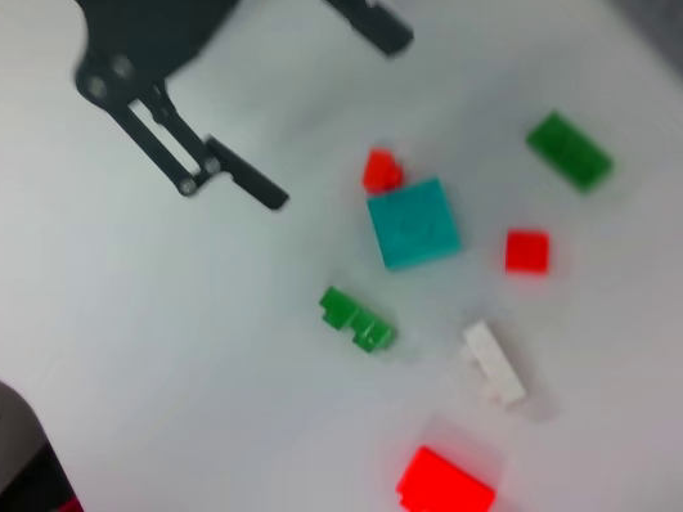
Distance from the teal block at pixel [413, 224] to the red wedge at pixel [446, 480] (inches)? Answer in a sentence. The estimated distance from the teal block at pixel [413, 224] to the red wedge at pixel [446, 480] is 3.9 in.
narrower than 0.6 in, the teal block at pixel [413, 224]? no
